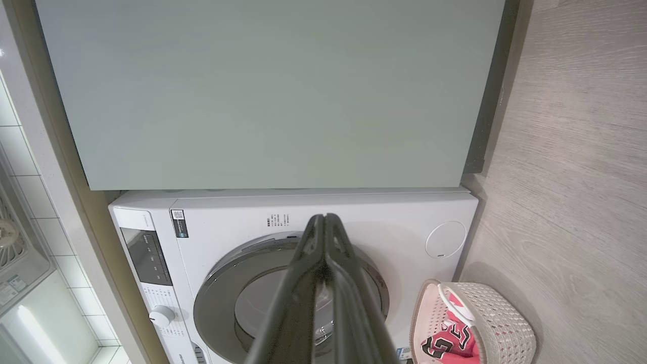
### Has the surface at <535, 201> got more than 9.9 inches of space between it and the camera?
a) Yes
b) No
a

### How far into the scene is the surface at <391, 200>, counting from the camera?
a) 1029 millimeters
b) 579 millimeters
b

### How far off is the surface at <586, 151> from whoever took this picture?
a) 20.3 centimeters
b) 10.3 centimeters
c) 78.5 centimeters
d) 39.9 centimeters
d

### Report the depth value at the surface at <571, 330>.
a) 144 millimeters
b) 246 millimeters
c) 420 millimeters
c

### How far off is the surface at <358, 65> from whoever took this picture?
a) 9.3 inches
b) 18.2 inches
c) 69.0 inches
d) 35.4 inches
b

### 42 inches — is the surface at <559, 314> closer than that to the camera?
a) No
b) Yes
b

